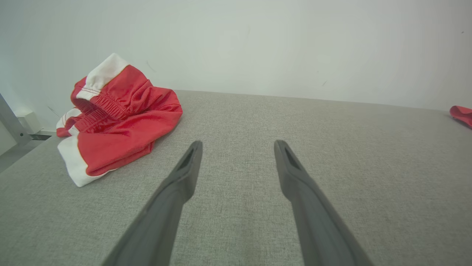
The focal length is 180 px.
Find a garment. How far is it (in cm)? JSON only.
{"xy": [127, 112], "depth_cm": 23.6}
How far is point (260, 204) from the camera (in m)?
0.191
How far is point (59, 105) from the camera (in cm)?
67.3
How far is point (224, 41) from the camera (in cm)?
53.6
